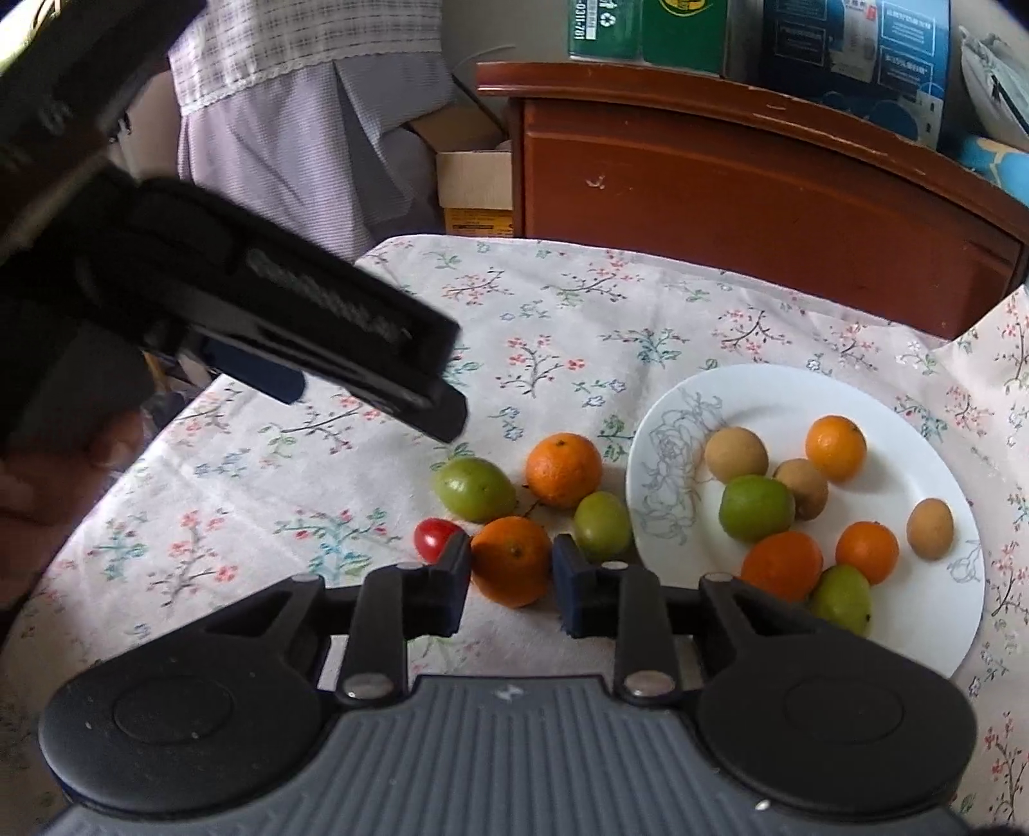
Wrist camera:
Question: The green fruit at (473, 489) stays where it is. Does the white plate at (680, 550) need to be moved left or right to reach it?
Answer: left

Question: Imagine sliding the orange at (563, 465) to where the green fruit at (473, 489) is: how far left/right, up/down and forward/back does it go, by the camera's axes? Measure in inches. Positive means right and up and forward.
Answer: (-1.4, -0.4, -0.2)

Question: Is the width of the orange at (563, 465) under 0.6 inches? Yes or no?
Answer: no

